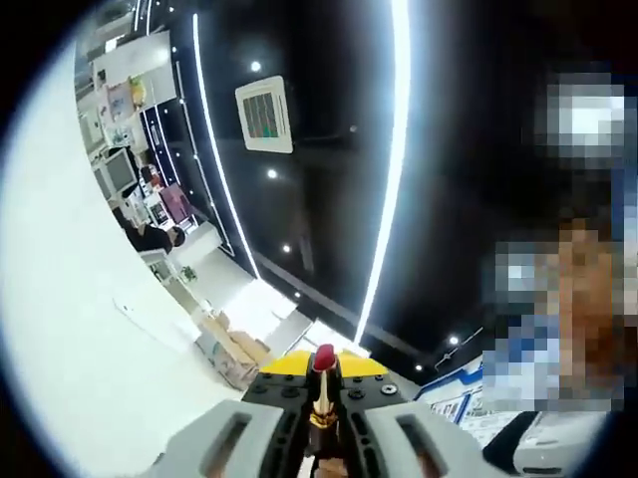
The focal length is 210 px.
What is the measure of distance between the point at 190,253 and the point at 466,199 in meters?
4.693

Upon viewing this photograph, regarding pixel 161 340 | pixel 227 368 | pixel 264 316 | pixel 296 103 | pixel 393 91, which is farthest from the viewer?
pixel 264 316

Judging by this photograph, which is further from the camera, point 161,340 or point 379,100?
point 379,100

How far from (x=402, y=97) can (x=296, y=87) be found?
0.992m

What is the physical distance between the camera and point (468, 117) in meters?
1.024

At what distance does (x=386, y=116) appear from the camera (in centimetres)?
136.1

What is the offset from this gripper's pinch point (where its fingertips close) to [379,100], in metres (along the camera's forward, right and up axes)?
(1.172, 0.450, 1.259)

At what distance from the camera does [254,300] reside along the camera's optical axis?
4.353 meters

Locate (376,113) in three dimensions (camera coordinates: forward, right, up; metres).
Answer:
(1.384, 0.432, 1.129)

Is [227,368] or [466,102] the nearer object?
[227,368]

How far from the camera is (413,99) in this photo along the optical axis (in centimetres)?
117.8

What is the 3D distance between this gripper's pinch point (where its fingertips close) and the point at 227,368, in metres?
0.642

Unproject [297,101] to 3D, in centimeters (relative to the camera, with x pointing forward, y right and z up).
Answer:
(162.4, -24.0, 145.7)

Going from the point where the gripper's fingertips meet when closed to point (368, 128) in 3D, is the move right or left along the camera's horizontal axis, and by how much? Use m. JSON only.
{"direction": "right", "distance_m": 0.383}

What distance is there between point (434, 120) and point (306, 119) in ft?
3.809

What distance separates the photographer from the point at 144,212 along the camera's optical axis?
209.9 centimetres

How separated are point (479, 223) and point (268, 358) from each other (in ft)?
6.066

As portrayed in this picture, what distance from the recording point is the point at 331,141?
1.753m

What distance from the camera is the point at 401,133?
1402 millimetres

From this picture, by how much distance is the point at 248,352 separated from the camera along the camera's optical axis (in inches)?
26.24

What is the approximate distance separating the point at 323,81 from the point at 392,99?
62.9 centimetres

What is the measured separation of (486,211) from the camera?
52.92 inches

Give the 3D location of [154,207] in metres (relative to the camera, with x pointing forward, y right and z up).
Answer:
(2.215, -2.378, 0.641)

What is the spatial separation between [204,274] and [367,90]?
4.831m

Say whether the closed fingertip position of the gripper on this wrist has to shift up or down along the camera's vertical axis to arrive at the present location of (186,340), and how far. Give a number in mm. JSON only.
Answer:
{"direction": "down", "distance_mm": 257}

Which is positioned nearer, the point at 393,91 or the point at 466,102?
the point at 466,102

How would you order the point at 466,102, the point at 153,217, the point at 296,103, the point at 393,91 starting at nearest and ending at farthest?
the point at 466,102
the point at 393,91
the point at 296,103
the point at 153,217
